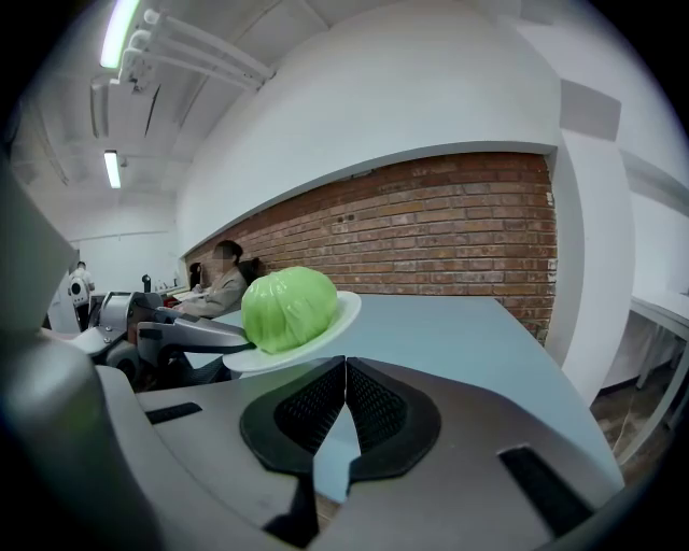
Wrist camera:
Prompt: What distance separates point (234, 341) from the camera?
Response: 12.2 centimetres.

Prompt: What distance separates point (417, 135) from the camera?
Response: 52.6 centimetres.

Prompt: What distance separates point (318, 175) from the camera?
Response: 78.0 centimetres.

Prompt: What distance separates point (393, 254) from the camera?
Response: 79.4 centimetres.

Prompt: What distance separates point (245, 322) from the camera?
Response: 12.4 centimetres.

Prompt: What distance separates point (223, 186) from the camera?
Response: 128.7 centimetres.

